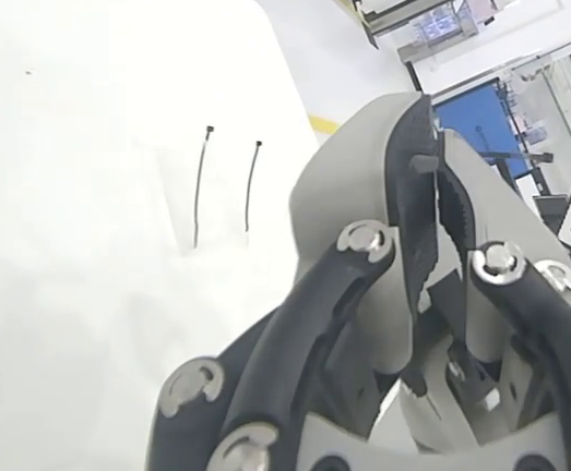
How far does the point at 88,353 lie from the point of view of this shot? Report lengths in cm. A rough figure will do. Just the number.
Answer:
34
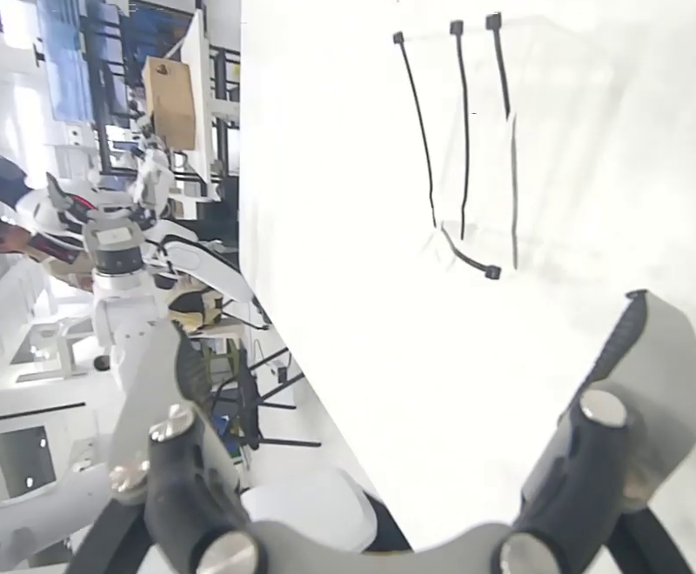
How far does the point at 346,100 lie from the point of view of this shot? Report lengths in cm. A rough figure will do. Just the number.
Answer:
34
